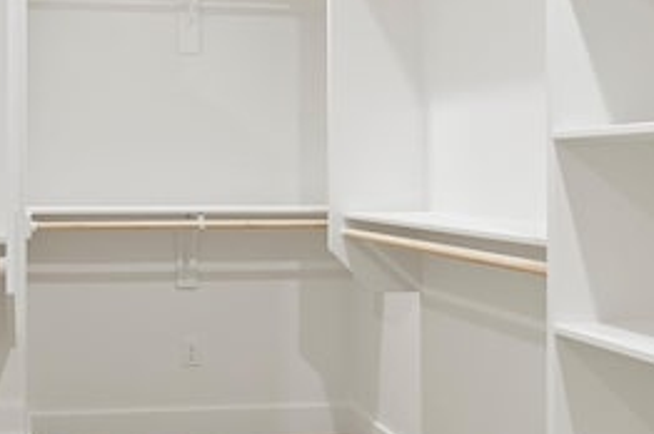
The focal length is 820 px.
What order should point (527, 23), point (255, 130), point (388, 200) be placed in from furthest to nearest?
1. point (255, 130)
2. point (388, 200)
3. point (527, 23)

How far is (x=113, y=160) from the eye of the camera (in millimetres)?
3241

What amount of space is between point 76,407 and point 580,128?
2.38 meters

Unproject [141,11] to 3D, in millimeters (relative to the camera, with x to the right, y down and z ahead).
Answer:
(-753, -839, 3225)

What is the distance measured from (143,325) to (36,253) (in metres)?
0.53

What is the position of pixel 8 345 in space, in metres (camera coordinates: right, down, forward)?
(-0.81, 0.33, 2.00)

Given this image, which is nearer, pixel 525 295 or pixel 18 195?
pixel 18 195

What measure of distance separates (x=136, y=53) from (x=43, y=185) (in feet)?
2.16

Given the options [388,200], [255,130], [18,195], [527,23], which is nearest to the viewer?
[18,195]

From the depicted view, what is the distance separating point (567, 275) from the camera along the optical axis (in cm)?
170

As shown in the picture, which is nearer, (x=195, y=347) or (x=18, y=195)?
(x=18, y=195)

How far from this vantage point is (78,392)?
3252 millimetres

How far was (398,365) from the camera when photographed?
127 inches

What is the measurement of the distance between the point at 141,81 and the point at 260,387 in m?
1.37

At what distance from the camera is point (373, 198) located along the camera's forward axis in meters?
2.89

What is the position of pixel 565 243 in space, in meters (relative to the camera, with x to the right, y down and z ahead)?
(0.43, 0.05, 1.70)

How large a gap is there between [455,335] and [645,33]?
4.45 ft

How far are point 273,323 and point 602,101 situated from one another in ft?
6.79

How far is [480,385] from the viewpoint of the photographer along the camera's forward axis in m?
2.73

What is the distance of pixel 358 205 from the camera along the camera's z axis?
2.87m

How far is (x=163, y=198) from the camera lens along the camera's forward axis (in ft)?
10.9

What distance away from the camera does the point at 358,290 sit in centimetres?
354
